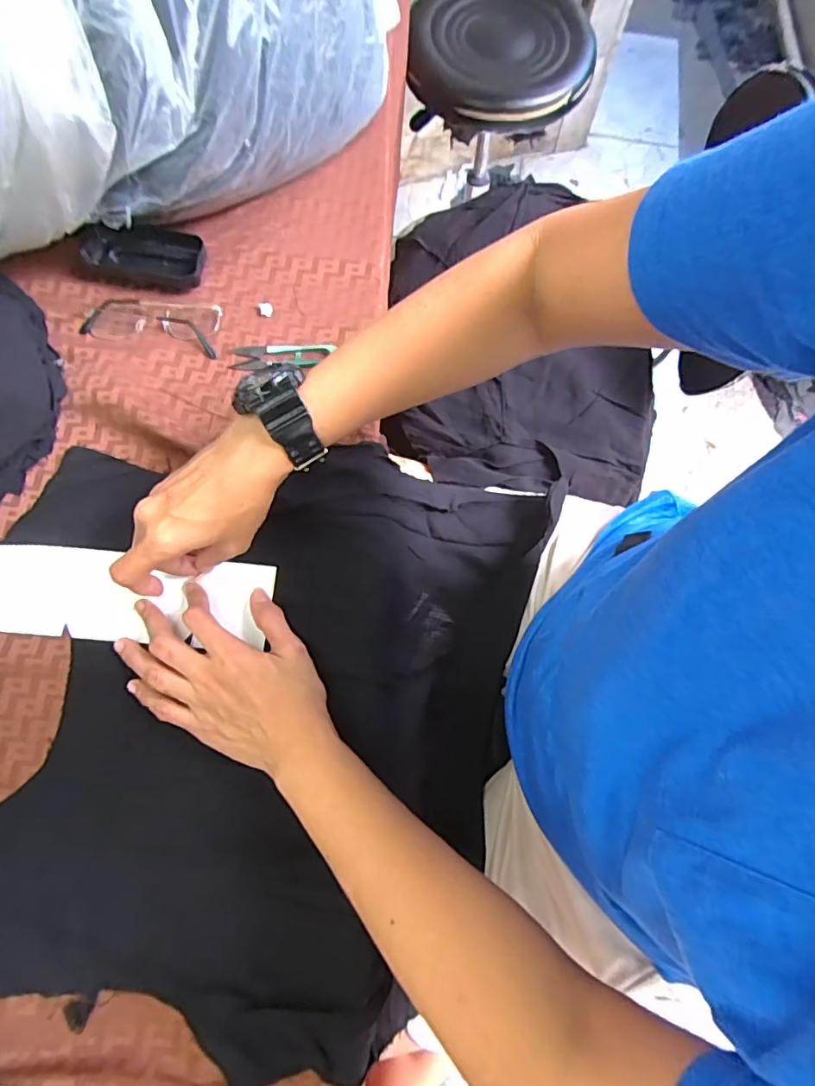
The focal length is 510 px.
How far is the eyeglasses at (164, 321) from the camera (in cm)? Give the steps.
Opposite edges: (80, 326), (217, 352)
Physical size: about 13.0 cm
Size in the image = sqrt((217 - 80)^2 + (352 - 326)^2) = 139 px
Depth = focal length * physical size / size in the image = 510 * 13.0 / 139 = 47.7 cm
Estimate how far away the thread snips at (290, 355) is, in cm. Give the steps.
Opposite edges: (231, 350), (336, 349)
Physical size: about 9.8 cm
Size in the image = sqrt((336 - 231)^2 + (350 - 349)^2) = 105 px
Depth = focal length * physical size / size in the image = 510 * 9.8 / 105 = 47.6 cm
